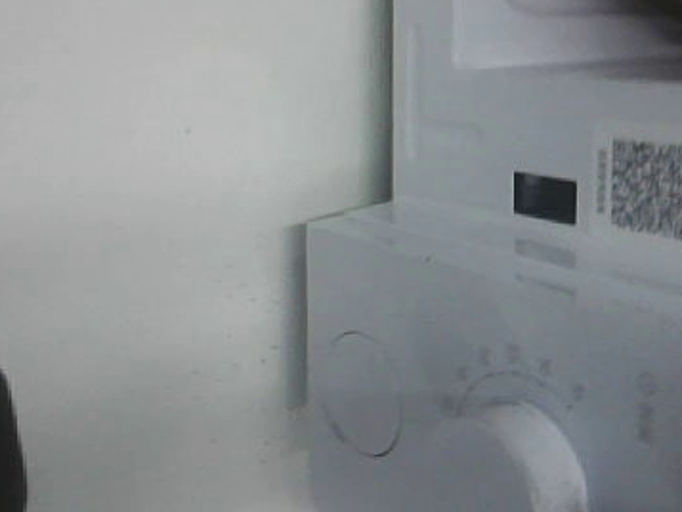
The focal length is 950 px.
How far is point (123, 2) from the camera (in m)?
0.253
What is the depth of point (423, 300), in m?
0.231
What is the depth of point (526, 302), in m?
0.207
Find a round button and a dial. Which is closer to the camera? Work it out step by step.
Round button: at (358, 388), depth: about 25.1 cm
Dial: at (507, 482), depth: about 20.7 cm
Depths: 20.7 < 25.1
Closer: dial
